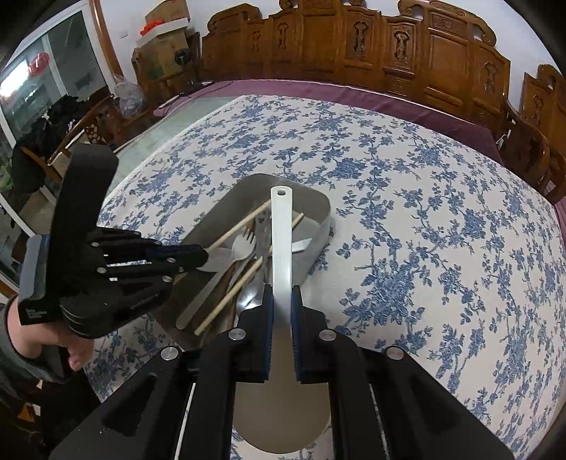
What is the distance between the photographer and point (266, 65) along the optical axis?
1.089 metres

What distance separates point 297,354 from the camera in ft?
0.237

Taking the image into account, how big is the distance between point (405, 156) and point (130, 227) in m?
0.526

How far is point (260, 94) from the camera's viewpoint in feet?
3.070

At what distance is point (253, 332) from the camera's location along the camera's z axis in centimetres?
8.1

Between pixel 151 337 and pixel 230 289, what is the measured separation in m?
0.125

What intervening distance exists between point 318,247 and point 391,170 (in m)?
0.211

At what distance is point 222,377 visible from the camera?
56 mm

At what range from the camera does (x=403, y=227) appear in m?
0.255

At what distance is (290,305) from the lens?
0.112 m

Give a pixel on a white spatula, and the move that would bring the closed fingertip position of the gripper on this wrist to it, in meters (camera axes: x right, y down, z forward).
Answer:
[281, 233], offset (-0.001, -0.039, -0.004)

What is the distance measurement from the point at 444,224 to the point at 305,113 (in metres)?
0.407

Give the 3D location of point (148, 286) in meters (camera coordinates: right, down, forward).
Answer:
(-0.092, 0.033, 0.128)

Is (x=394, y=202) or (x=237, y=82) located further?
(x=237, y=82)

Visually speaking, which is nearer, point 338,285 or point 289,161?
point 338,285

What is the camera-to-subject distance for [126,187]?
16.33 inches

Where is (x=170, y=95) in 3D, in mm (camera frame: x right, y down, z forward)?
(-867, -1113, 1263)

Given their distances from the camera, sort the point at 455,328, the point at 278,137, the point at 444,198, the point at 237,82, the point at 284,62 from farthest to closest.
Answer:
1. the point at 237,82
2. the point at 284,62
3. the point at 278,137
4. the point at 444,198
5. the point at 455,328
